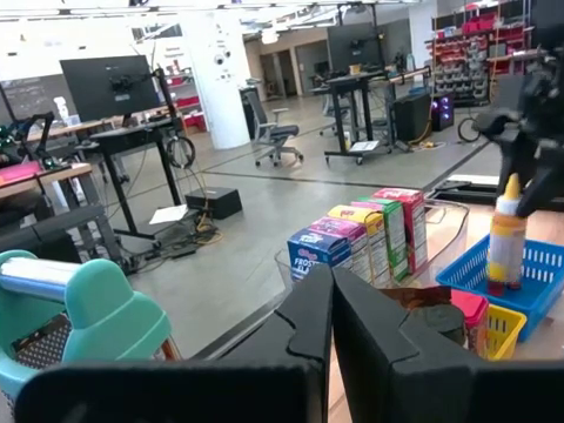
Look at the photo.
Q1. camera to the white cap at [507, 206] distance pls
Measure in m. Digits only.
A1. 0.39

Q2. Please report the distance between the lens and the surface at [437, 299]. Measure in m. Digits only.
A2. 0.33

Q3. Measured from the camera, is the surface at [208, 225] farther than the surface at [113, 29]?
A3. no

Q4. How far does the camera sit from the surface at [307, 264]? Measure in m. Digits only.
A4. 0.46

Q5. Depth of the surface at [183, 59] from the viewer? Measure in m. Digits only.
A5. 4.36

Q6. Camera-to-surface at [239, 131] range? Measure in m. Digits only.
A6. 4.57

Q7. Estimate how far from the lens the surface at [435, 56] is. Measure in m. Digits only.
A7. 4.24

